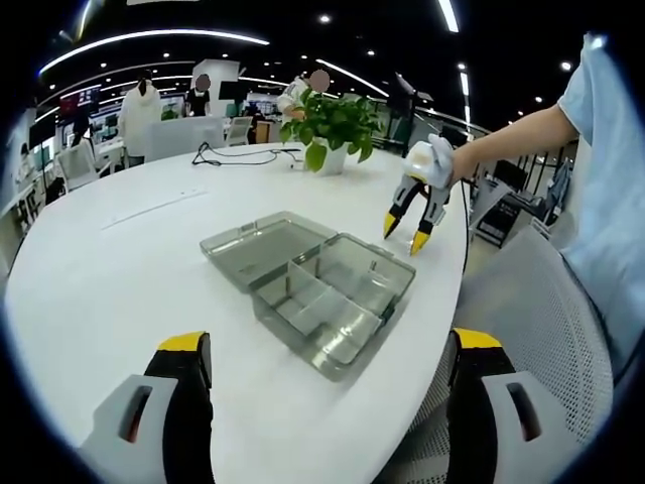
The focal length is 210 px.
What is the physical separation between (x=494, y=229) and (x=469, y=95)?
3.541 metres

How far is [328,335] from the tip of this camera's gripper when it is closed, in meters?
0.096

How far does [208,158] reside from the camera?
74.4 centimetres

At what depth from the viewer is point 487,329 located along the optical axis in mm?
214

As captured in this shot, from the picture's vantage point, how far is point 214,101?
297.5cm

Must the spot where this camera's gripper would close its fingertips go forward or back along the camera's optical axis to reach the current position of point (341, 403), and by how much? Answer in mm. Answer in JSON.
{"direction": "forward", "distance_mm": 26}

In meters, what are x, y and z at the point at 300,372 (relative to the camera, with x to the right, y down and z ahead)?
(-0.024, 0.118, 0.163)

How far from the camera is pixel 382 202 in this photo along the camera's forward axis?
57.1 centimetres

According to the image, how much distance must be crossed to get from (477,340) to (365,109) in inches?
28.20

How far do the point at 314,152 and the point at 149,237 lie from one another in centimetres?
52.1

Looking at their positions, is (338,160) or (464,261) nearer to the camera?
(464,261)

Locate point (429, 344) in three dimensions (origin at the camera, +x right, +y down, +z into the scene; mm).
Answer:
(118, 120, 205)

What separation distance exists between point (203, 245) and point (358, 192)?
0.469 metres

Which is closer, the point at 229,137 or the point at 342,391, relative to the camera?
the point at 342,391

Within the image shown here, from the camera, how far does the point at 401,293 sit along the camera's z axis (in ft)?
0.676

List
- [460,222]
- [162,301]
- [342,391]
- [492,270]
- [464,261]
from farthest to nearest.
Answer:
[460,222] → [464,261] → [492,270] → [162,301] → [342,391]

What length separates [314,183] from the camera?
0.620m

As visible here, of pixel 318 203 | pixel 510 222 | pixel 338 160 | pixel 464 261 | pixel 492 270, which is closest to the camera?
pixel 492 270

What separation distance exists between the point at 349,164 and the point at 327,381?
36.22 inches

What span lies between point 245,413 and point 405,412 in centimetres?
13.8

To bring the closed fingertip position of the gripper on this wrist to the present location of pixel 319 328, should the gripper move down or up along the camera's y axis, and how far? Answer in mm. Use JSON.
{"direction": "down", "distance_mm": 33}

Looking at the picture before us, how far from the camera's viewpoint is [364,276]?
0.952 ft

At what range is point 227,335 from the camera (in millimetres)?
179

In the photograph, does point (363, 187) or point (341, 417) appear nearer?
point (341, 417)

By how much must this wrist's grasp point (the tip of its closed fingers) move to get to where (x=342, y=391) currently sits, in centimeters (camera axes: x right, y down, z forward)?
(0.9, 7.4, 3.7)

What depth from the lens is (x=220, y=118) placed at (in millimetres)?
959

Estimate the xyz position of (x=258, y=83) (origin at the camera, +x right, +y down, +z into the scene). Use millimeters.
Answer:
(-1750, -3979, 4098)
